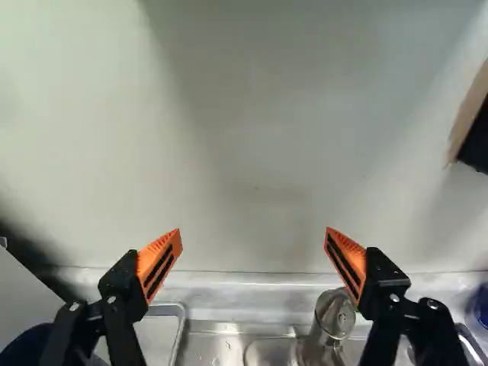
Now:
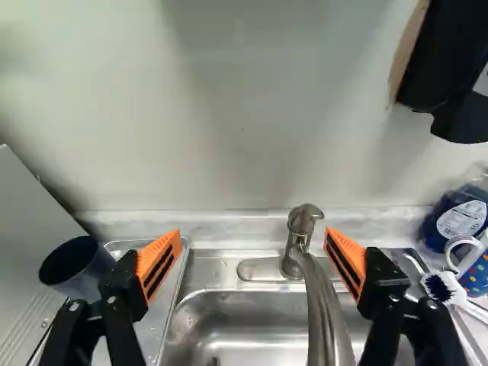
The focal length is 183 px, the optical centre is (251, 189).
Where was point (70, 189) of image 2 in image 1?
[48, 244]
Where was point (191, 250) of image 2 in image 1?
[186, 321]
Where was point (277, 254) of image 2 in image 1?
[295, 333]
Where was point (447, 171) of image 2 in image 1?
out of view
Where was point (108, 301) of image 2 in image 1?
on the gripper
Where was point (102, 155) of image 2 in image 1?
[84, 211]
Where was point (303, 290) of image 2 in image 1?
out of view
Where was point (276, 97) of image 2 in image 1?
[300, 153]
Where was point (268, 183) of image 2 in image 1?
[284, 246]
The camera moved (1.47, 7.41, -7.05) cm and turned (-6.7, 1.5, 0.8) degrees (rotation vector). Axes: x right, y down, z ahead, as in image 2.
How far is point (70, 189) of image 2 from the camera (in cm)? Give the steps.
Match in image 1: (48, 244)
Lens distortion: too large to triangulate
Depth: about 42.5 cm
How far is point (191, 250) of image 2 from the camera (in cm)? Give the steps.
Match in image 1: (186, 321)
Lens distortion: small
Without the rotation = (186, 321) rotated by (6.7, -1.5, -0.8) degrees = (187, 293)
Parallax in y = 293 - 250 = 43 px
Pixels from centre = 293 - 189 = 104 px
Depth = (focal length * move down - pixels from centre * move ahead) / parallax = (183 * 7.41 - 104 * (-7.05)) / 43 = (1356.03 - (-733.2)) / 43 = 2089.23 / 43 = 48.6 cm
